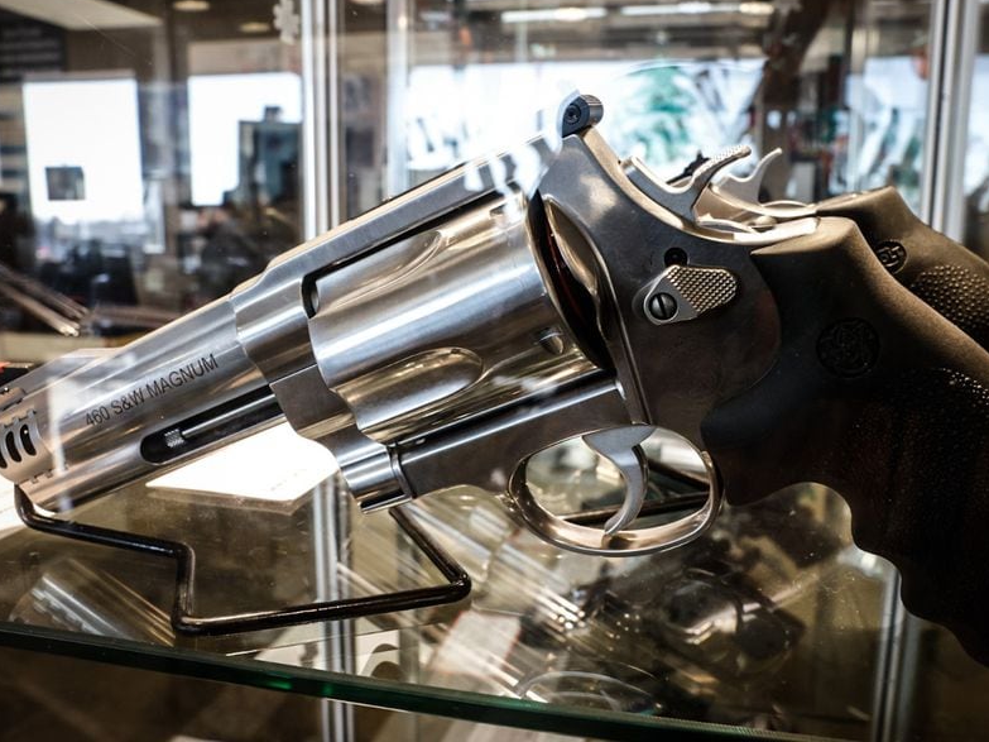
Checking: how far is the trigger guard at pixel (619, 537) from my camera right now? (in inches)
I'd estimate 9.1 inches.

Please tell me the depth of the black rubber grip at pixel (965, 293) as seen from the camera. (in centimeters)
Roughly 26.3 centimeters.

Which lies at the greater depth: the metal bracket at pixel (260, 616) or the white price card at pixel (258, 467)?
The white price card.

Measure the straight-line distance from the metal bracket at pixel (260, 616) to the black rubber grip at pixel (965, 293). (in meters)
Best guess: 0.178 meters.

